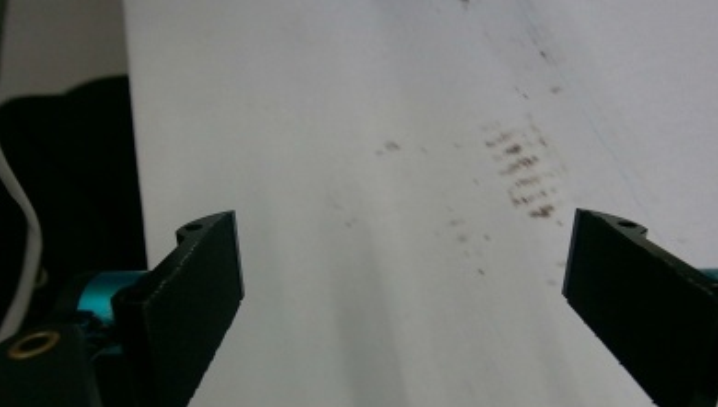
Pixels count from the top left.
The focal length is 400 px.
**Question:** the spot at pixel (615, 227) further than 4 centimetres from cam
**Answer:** yes

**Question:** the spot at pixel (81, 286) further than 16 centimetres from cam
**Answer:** no

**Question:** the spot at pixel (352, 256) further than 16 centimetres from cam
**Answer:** yes

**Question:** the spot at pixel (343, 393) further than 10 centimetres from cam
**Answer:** yes

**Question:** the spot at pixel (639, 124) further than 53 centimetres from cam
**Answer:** no

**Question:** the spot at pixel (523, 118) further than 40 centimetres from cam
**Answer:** no

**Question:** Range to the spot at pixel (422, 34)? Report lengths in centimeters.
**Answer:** about 30.0 centimetres

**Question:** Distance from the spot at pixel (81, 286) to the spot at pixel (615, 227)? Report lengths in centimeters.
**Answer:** about 10.7 centimetres

